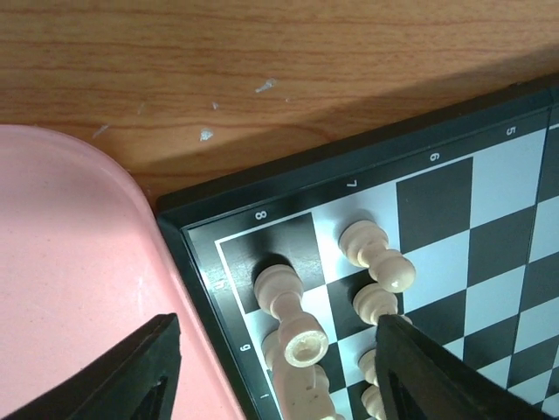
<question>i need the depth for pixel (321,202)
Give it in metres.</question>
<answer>0.113 metres.</answer>
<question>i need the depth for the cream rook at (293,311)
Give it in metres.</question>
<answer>0.103 metres.</answer>
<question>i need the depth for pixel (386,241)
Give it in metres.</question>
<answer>0.114 metres.</answer>
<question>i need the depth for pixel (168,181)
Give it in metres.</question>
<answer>0.113 metres.</answer>
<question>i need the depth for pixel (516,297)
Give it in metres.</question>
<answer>0.164 metres.</answer>
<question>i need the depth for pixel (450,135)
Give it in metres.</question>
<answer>0.116 metres.</answer>
